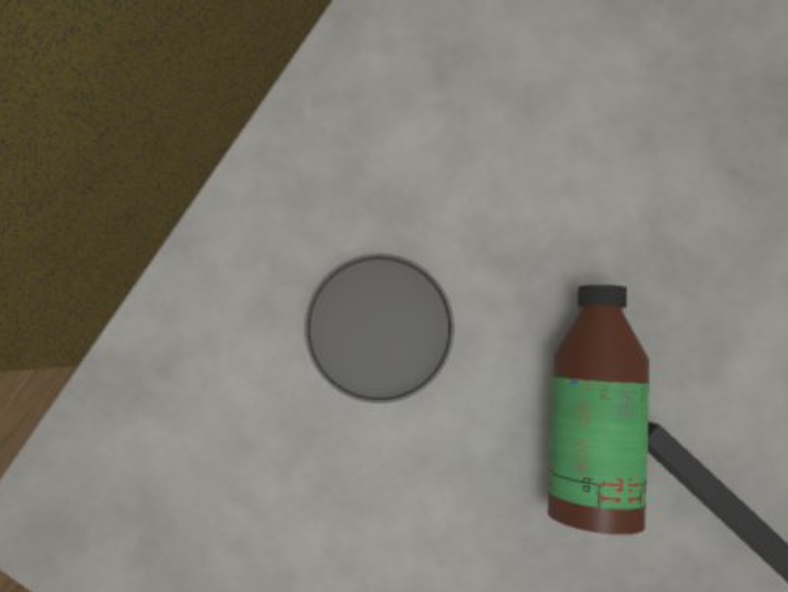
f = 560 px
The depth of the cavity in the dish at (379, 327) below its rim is 0.5 inches.
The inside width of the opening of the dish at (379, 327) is 3.9 inches.
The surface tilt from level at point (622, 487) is 10 degrees.
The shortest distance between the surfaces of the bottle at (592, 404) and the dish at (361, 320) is 2.6 inches.
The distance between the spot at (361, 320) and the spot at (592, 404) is 6.3 inches.
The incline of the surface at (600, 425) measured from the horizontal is 19 degrees.
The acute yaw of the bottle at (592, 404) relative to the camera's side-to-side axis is 87 degrees.
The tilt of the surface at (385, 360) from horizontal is 0 degrees.
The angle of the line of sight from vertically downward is 5 degrees.
